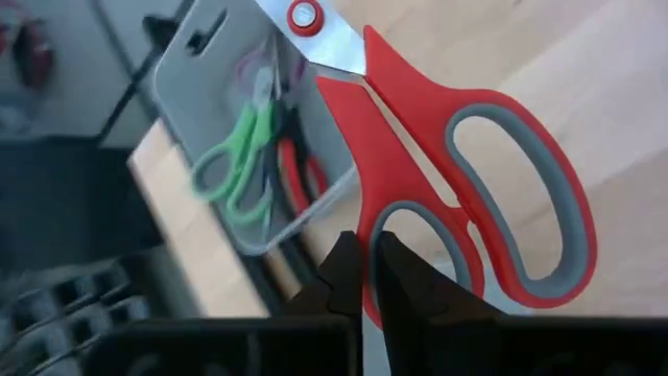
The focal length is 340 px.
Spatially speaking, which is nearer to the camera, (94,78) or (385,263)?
(385,263)

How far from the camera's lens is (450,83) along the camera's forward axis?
10.14 inches

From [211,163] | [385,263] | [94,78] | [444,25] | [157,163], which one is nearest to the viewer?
[385,263]

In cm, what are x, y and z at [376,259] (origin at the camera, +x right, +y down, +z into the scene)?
(1.1, 1.9, 9.2)

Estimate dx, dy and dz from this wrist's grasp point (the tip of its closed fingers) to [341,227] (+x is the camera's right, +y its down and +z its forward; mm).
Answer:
(-5, 15, 206)

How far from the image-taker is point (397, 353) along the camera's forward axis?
0.076 metres

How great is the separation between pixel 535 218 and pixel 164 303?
193.1 centimetres

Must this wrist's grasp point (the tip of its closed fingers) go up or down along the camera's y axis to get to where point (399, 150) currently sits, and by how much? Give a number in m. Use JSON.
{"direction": "up", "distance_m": 0.030}

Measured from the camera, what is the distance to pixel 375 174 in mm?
96

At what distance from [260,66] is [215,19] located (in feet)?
0.181

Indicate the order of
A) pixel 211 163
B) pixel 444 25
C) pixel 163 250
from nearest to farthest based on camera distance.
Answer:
pixel 444 25 → pixel 211 163 → pixel 163 250

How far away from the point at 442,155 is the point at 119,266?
2.083 metres

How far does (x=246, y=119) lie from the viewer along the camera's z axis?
0.917 ft

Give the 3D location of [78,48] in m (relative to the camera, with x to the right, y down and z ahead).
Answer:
(-1.621, -0.896, 2.102)

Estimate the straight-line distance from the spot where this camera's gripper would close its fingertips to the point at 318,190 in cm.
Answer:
16.2

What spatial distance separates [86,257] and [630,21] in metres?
1.880

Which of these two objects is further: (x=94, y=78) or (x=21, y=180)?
(x=94, y=78)

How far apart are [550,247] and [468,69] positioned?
141 millimetres

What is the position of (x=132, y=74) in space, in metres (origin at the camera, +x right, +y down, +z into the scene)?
(-1.142, -0.650, 1.870)

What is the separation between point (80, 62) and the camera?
2110 mm

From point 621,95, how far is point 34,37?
315.6 centimetres

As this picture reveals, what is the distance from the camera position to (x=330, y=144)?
270mm

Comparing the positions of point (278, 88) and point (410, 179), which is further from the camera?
point (278, 88)

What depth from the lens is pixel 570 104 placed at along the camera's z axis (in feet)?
0.730

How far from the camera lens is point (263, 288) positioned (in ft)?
1.117

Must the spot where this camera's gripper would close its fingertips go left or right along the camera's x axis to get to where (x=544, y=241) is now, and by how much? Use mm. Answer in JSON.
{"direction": "right", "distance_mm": 137}

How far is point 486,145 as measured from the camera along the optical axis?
0.818 feet
